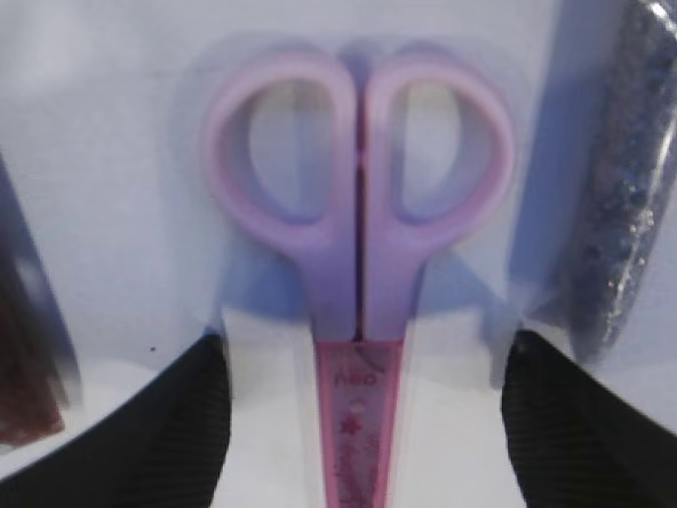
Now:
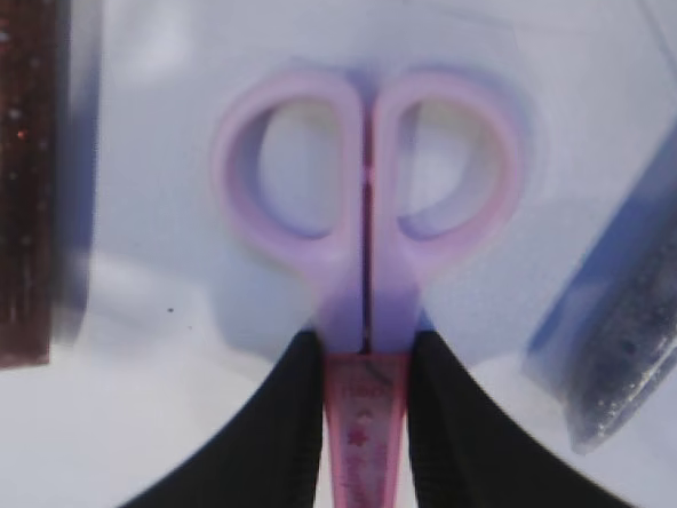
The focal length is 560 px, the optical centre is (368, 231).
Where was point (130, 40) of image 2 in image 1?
[8, 115]
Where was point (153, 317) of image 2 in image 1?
[140, 361]
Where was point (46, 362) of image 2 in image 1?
[62, 427]
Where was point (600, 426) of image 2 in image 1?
[596, 341]
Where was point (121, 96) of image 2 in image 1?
[23, 168]
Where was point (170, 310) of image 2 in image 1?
[153, 349]
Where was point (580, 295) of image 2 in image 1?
[534, 215]
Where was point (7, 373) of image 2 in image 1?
[40, 448]
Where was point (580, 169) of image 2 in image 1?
[476, 89]
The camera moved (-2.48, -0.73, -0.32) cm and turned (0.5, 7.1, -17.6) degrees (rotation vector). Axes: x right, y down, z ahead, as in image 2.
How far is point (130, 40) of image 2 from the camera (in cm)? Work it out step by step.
Match in image 1: (8, 115)
Lens distortion: small
Without the rotation = (8, 115) rotated by (-0.5, -7.1, 17.6) degrees = (-39, -13)
Parallax in x = -39 - 130 = -169 px
Pixels from centre = -39 - 368 = -407 px
Depth = (focal length * move right - pixels from centre * move ahead) / parallax = (560 * (-2.48) - (-407) * (-0.32)) / (-169) = (-1388.8 - 130.24) / (-169) = -1519.04 / (-169) = 9.0 cm
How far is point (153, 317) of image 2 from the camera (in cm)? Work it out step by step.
Match in image 1: (140, 361)
Lens distortion: small
Without the rotation = (140, 361) rotated by (-0.5, -7.1, 17.6) degrees = (23, 284)
Parallax in x = 23 - 153 = -130 px
Pixels from centre = 23 - 368 = -345 px
Depth = (focal length * move right - pixels from centre * move ahead) / parallax = (560 * (-2.48) - (-345) * (-0.32)) / (-130) = (-1388.8 - 110.4) / (-130) = -1499.2 / (-130) = 11.5 cm
